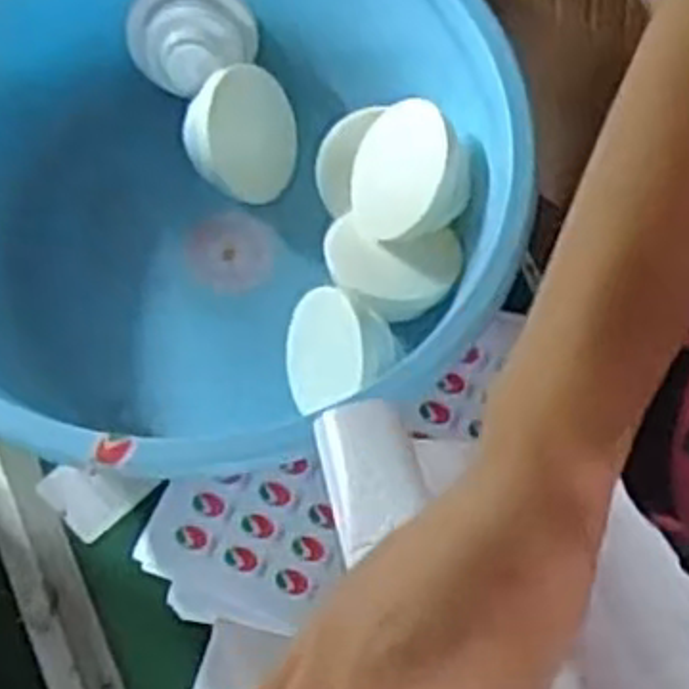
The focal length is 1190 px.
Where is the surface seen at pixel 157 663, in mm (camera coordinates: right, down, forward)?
(-109, 188, 701)

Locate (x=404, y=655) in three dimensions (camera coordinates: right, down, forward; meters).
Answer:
(0.016, 0.086, 0.321)

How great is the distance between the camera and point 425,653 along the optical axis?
0.322 meters

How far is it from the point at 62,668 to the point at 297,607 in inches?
5.54

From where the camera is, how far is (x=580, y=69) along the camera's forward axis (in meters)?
0.794

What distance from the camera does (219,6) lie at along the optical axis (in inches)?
31.39

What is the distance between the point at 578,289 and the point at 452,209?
1.230 ft

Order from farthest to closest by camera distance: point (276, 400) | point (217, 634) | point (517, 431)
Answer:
point (276, 400) > point (217, 634) > point (517, 431)

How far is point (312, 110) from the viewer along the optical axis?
851 millimetres

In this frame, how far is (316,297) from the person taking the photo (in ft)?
2.338

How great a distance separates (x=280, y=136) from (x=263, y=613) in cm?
30.4

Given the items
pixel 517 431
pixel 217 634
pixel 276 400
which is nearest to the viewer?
pixel 517 431

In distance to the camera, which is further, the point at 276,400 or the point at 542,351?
the point at 276,400

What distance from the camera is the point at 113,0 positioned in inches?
31.39

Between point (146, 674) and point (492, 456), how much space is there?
0.424 meters

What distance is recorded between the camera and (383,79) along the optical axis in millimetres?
802

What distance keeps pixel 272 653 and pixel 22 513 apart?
0.176m

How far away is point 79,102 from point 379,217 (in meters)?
0.228

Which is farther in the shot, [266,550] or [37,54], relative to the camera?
[37,54]

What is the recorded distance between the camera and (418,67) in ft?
2.521

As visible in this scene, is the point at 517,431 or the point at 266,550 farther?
the point at 266,550

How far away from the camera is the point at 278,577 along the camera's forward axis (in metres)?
0.709

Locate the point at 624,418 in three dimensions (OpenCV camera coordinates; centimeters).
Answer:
(8.4, 2.2, 34.9)
